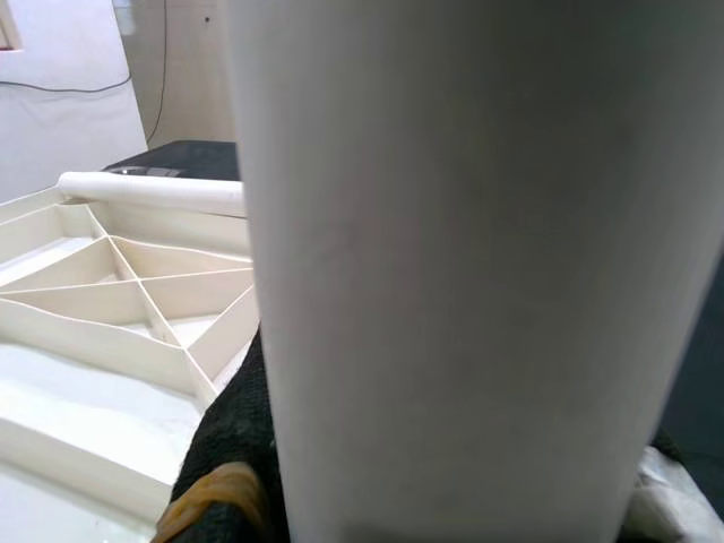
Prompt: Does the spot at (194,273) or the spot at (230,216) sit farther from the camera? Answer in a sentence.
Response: The spot at (230,216) is the farther one.

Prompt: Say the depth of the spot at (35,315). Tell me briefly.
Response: 21.6 cm from the camera.

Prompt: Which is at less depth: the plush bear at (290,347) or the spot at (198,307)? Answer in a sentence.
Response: I can't answer that: there isn't a plush bear in the photo.

